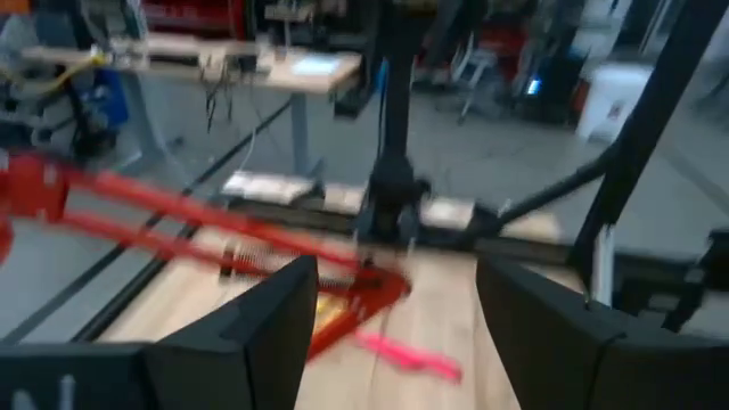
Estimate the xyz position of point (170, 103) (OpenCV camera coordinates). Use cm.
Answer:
(-199.8, -106.5, 370.5)

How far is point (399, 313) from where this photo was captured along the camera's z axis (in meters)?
0.580

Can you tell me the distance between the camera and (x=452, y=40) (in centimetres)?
27.4

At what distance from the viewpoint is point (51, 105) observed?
7.861ft

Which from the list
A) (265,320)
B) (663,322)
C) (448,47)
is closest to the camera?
(265,320)

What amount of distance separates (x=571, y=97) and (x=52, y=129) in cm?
426.2

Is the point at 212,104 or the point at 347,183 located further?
the point at 347,183

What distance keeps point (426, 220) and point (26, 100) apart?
110.03 inches

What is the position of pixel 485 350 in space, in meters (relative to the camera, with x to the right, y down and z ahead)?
(0.172, 0.206, 0.533)

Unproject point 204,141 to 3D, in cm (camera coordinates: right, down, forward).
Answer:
(-134.3, -54.7, 302.1)

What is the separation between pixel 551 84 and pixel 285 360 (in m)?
4.090

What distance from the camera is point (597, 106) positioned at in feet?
10.774

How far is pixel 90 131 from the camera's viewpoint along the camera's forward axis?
2.698 meters

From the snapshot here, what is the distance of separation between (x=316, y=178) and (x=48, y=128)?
5.844ft

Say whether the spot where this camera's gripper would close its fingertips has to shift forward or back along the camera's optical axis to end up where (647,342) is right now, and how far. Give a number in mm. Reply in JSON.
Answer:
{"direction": "back", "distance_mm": 52}

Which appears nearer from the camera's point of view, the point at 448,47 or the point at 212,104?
the point at 448,47

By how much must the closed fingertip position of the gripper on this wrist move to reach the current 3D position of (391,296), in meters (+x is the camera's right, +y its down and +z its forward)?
(0.009, 0.053, 0.190)

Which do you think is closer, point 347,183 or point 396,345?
point 396,345

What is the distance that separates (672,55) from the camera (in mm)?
468

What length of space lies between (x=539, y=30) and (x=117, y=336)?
3886mm

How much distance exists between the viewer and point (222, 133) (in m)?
3.166

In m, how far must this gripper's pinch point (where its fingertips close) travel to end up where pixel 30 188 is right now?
0.215

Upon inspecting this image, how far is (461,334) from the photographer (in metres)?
0.553

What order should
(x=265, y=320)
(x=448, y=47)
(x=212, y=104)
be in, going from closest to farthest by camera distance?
(x=265, y=320) < (x=448, y=47) < (x=212, y=104)

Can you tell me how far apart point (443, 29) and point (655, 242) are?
8.621 ft

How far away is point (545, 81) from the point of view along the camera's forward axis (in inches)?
139.29

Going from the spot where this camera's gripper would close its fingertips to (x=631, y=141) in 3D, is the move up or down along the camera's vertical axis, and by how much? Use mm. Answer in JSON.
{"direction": "up", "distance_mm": 116}
